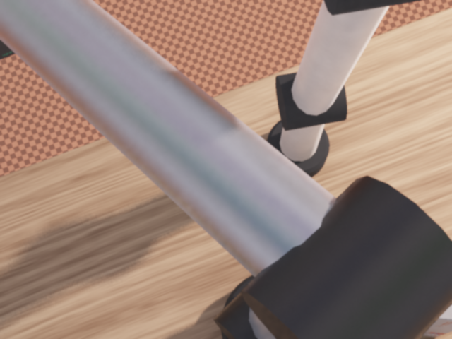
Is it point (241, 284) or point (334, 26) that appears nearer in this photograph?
point (334, 26)

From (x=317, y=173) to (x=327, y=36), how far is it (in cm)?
42.2

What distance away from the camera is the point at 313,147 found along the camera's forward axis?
982mm

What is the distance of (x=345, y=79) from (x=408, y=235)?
0.289 m

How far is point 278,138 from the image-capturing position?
102.7 centimetres

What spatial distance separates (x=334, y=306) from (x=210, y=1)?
1749mm

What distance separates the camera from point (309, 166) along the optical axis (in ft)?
3.339

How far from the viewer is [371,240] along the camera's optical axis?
0.493m

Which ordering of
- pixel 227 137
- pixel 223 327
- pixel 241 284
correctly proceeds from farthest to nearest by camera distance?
pixel 241 284
pixel 223 327
pixel 227 137

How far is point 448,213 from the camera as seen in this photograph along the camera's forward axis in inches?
40.87

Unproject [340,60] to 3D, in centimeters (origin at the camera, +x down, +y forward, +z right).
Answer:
(-8.5, 67.5, 8.9)

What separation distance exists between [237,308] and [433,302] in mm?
393

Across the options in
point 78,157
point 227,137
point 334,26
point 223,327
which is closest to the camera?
point 227,137

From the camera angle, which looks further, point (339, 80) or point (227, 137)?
point (339, 80)

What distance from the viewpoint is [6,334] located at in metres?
0.999

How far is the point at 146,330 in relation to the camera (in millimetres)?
1000

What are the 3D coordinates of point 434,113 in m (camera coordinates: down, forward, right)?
(-0.070, 1.073, 0.259)

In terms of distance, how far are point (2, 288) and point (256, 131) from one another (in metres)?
0.357

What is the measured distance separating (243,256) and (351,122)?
1.826ft

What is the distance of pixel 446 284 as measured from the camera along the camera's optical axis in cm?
50.1

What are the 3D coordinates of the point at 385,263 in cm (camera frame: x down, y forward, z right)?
(5.3, 48.8, 9.0)

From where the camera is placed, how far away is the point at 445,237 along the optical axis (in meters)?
0.495

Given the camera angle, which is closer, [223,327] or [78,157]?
[223,327]
